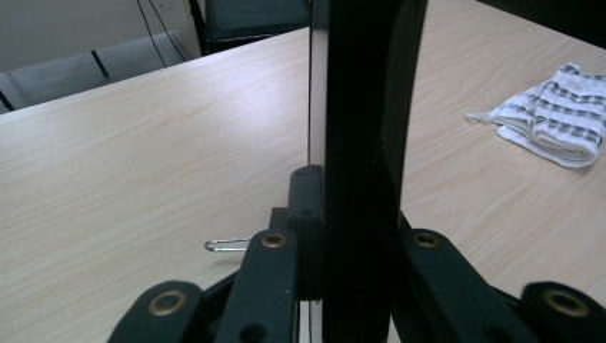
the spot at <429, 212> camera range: 259 millimetres
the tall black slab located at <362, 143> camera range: 59 millimetres
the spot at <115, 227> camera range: 251 millimetres
